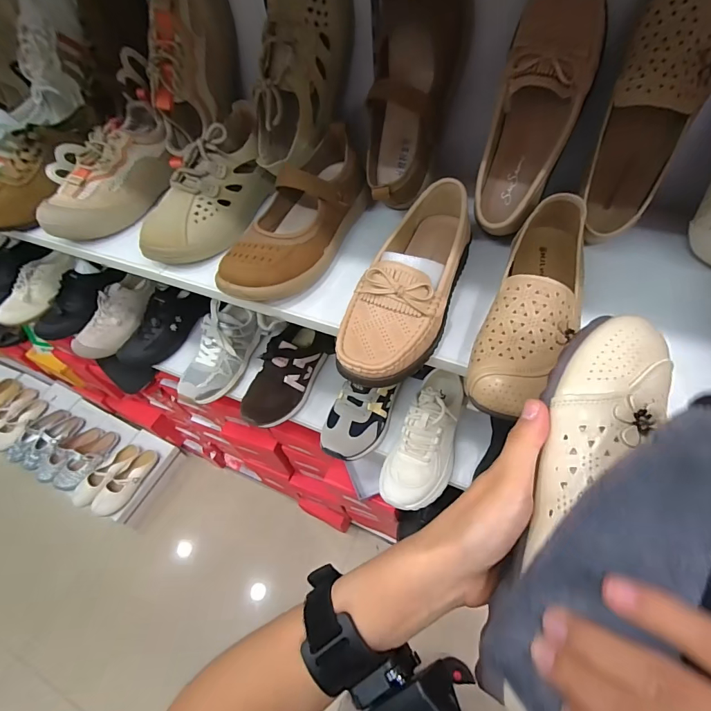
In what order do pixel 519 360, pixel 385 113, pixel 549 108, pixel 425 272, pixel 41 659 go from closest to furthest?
1. pixel 519 360
2. pixel 425 272
3. pixel 549 108
4. pixel 385 113
5. pixel 41 659

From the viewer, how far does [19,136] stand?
527mm

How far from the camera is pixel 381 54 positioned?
44.3cm

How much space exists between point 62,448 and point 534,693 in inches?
62.55

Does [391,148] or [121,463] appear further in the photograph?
[121,463]

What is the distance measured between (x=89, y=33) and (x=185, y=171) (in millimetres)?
271

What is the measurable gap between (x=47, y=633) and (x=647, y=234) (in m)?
1.83

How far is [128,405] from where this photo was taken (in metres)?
1.36

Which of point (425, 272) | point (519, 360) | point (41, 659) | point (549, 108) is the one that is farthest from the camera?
point (41, 659)

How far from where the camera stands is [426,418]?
57.9cm

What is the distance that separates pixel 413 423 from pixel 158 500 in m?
1.20

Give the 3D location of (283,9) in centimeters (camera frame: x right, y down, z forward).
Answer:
(-7.8, -37.6, 41.9)

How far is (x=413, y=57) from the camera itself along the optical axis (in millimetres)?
418

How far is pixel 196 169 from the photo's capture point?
47.4cm

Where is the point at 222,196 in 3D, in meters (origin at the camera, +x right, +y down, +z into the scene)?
(-0.164, -0.196, 0.476)

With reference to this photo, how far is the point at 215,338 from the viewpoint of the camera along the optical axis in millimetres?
716

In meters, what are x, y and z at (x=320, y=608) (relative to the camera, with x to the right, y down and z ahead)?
(-0.021, 0.149, 0.227)

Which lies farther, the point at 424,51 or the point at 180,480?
the point at 180,480

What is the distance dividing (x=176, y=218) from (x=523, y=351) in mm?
411

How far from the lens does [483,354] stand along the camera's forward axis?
31.9 centimetres

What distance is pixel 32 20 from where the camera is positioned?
21.16 inches

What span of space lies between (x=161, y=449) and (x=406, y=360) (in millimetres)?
1304
